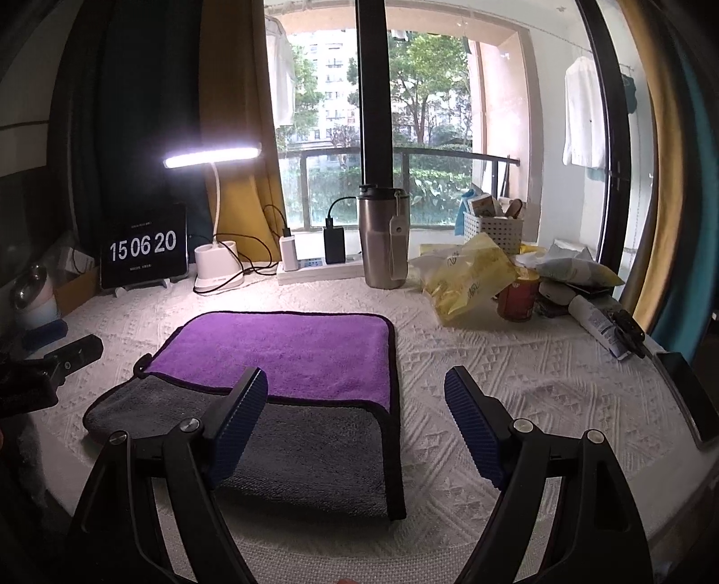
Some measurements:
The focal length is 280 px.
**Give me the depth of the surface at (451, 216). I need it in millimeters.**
2478 mm

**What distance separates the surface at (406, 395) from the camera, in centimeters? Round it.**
24 cm

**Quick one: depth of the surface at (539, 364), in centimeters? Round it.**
25 cm

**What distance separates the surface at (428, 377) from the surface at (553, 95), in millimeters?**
2452 mm

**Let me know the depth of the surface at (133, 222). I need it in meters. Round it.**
0.50 m

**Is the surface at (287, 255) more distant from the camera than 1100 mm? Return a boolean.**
false

